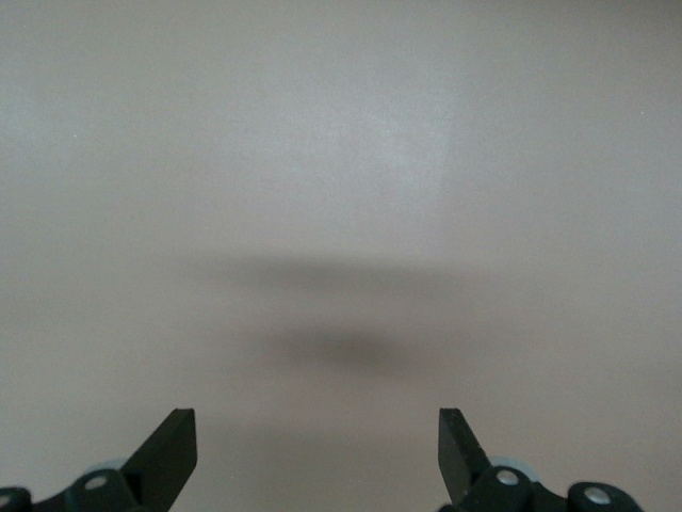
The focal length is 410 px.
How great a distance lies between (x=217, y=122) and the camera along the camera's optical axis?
1.372 ft

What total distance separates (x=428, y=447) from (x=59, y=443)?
1.396 ft

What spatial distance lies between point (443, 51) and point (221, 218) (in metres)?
0.278

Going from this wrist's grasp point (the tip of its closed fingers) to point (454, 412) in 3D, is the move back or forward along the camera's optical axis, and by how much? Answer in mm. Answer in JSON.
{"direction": "back", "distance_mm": 20}

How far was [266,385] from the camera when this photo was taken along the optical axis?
1.492ft

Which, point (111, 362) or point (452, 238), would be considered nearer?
point (452, 238)

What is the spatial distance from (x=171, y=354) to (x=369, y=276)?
0.772 ft

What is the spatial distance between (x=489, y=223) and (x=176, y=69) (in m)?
0.353

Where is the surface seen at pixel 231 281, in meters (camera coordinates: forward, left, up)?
(0.440, 0.120, -0.022)

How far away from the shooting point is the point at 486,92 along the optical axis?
40.4 centimetres

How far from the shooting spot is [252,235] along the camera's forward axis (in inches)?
17.04

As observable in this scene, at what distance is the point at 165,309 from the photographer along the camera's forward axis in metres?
0.448

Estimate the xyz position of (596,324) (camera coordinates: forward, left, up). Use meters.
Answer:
(0.432, -0.265, -0.068)

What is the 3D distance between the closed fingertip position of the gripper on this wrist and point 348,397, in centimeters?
30.2

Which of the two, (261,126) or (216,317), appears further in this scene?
(216,317)

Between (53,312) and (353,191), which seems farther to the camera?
(53,312)

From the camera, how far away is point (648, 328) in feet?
1.410

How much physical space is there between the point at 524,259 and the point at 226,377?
1.127ft

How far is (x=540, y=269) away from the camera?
0.426 meters

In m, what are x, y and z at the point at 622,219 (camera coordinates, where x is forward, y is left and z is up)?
(0.416, -0.283, 0.042)

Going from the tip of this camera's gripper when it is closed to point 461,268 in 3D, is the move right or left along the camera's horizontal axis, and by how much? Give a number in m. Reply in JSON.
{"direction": "right", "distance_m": 0.133}

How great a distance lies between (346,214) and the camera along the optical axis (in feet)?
1.398

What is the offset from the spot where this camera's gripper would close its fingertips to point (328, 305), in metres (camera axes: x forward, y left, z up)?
(0.276, 0.006, 0.015)

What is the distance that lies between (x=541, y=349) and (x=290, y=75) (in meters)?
0.385

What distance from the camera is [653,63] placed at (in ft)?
1.291
